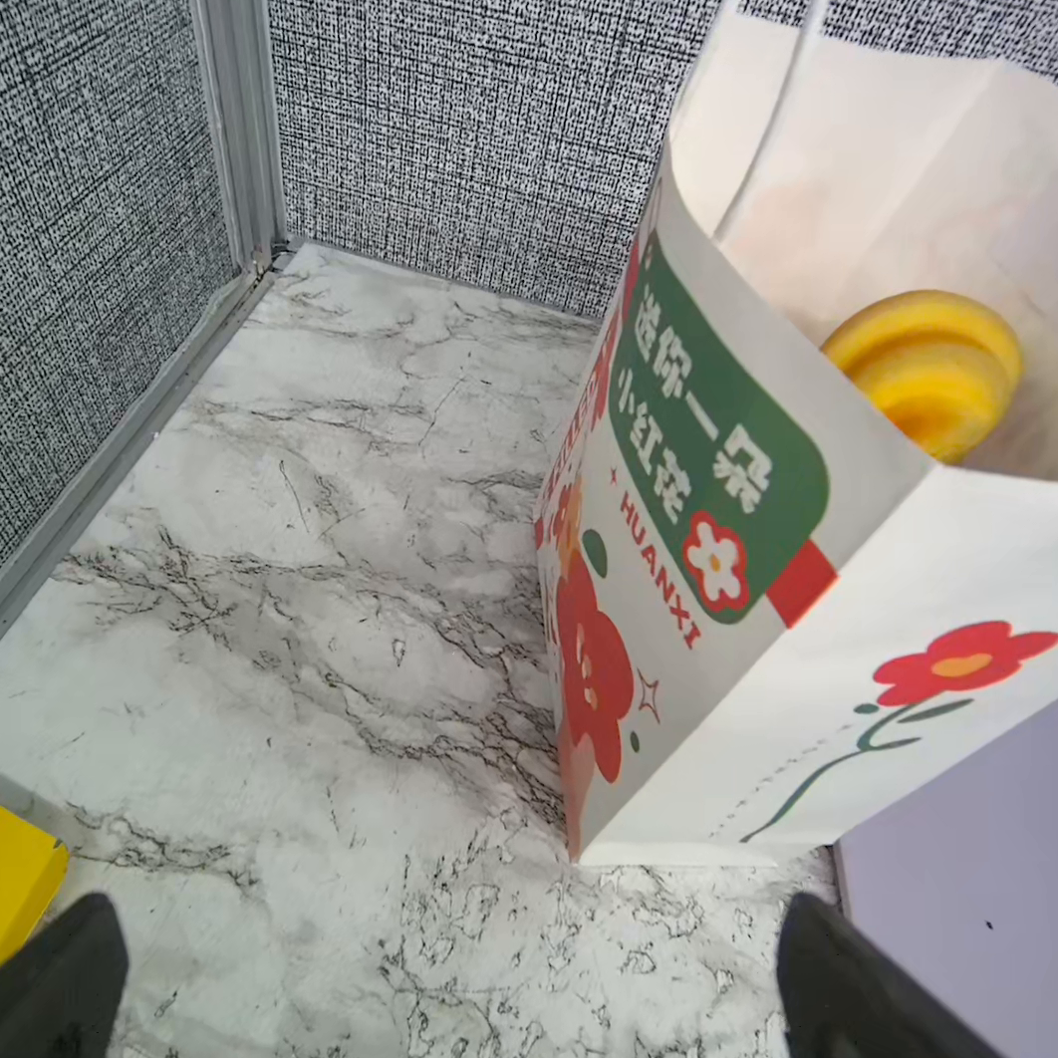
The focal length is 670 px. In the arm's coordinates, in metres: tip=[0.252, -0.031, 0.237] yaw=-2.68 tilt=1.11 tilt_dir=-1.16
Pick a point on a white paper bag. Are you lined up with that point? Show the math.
White paper bag: at (823, 607)
Going straight down, the gripper lands at: (375, 1025)
Error right in the picture ≈ 0.088 m
Error up in the picture ≈ 0.062 m
Picture right, in the arm's axes = (cos(yaw), sin(yaw)) = (cos(-2.68), sin(-2.68)) = (-0.895, -0.445)
Picture up, in the arm's axes = (-sin(yaw), cos(yaw)) = (0.445, -0.895)
Move = error right × picture right + error up × picture up = 0.088 × (-0.895, -0.445) + 0.062 × (0.445, -0.895) = (-0.051, -0.095) m
Target = tip + move = (0.252, -0.031) + (-0.051, -0.095) = (0.201, -0.126) m
Length of the move = √((-0.051)² + (-0.095)²) = 0.108 m
Lined up (within 0.02 m)? 0.108 ≥ 0.02, so no
